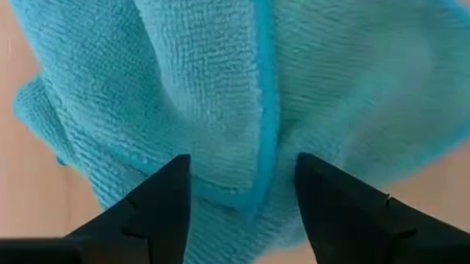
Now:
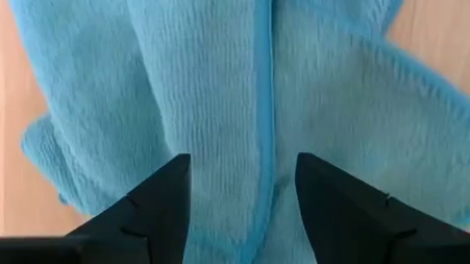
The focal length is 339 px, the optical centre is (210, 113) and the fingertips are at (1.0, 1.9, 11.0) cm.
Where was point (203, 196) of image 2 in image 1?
[204, 145]
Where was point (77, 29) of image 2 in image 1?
out of view
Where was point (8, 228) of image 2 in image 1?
[2, 198]
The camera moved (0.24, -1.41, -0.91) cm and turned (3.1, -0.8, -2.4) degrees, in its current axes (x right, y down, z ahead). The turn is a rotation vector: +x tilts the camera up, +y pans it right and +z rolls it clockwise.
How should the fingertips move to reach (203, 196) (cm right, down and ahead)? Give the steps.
In image 1: (204, 145)
Lens distortion: small
Corrected for the turn = (204, 145) rotated by (-3.1, 0.8, 2.4) degrees = (207, 163)
Disparity in y = 163 - 196 = -33 px
Pixels from centre = 163 - 113 = 50 px
Depth = (focal length × move down - pixels from centre × move ahead) / disparity = (339 × (-1.41) - 50 × (-0.91)) / (-33) = (-477.99 - (-45.5)) / (-33) = -432.49 / (-33) = 13.1 cm
Right of the camera = (x - centre x) × depth / focal length = (203 - 210) × 13.1 / 339 = -0.3 cm
Down from the camera = (y - centre y) × depth / focal length = (196 - 113) × 13.1 / 339 = 3.2 cm
Offset = (right, down, depth) - fingertips = (-0.3, 3.2, 13.1) - (1.0, 1.9, 11.0) = (-1.3, 1.3, 2.1) cm
Between the fingers? no
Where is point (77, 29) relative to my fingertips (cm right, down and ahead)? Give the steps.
In image 1: out of view, so can't triangulate
Estimated depth ≈ 14.9 cm
Right of the camera = (x - centre x) × depth / focal length = (77 - 210) × 14.9 / 339 = -5.8 cm
Down from the camera = (y - centre y) × depth / focal length = (29 - 113) × 14.9 / 339 = -3.7 cm
Offset = (right, down, depth) - fingertips = (-5.8, -3.7, 14.9) - (1.0, 1.9, 11.0) = (-6.8, -5.6, 3.9) cm
Between the fingers? no
